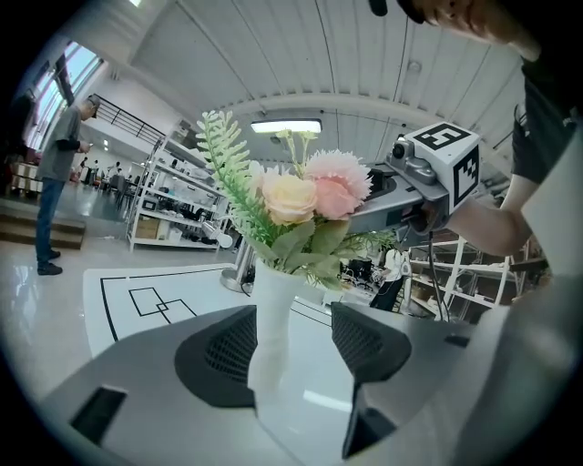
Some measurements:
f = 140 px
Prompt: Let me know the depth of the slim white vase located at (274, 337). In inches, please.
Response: 5.3 in

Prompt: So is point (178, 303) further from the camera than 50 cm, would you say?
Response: No

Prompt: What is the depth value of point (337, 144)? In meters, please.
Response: 2.220 m

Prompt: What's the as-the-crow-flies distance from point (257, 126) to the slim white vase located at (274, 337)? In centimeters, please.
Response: 261.7 cm

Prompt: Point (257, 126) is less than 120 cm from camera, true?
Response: No

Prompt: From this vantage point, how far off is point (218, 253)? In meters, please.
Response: 3.245 m

